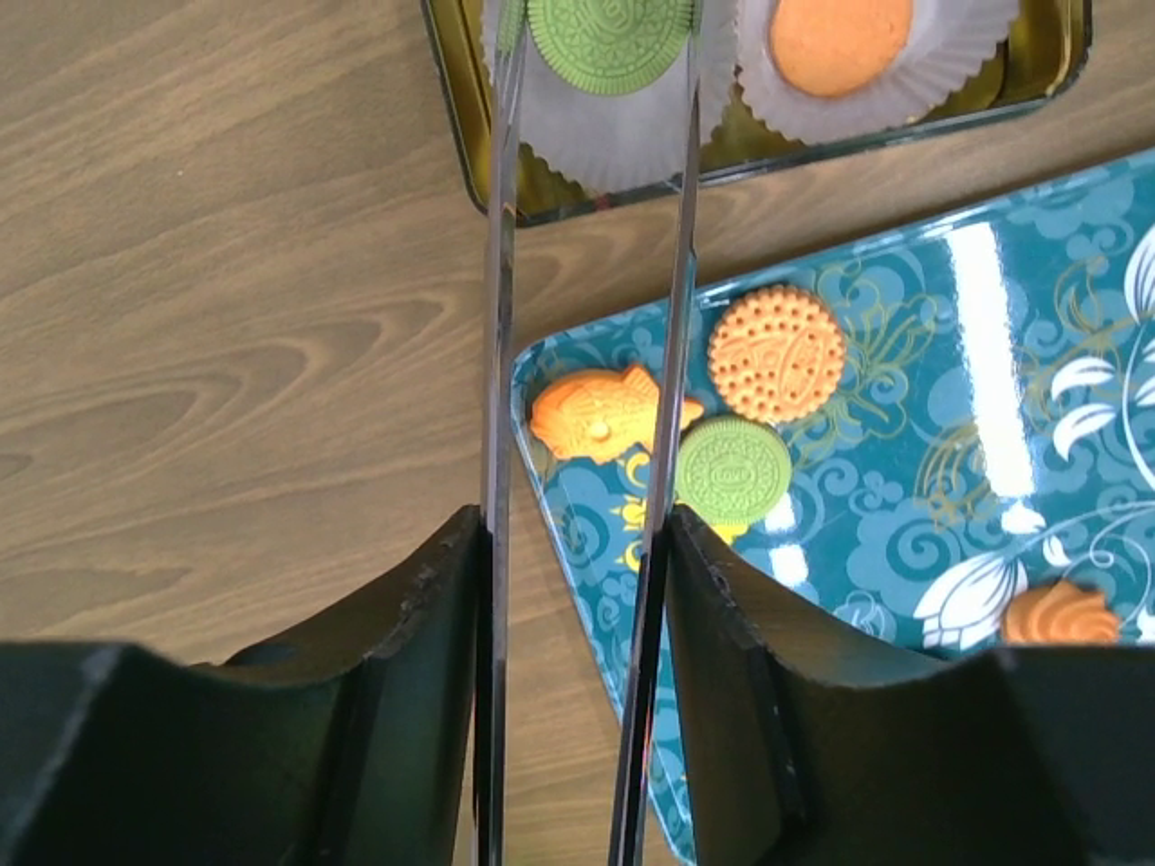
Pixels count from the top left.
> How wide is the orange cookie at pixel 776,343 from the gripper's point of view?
46 mm, roughly.
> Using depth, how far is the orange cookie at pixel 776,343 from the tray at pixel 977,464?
92 mm
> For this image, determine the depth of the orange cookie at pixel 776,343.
Approximately 248 mm.
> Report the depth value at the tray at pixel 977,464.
Around 264 mm.
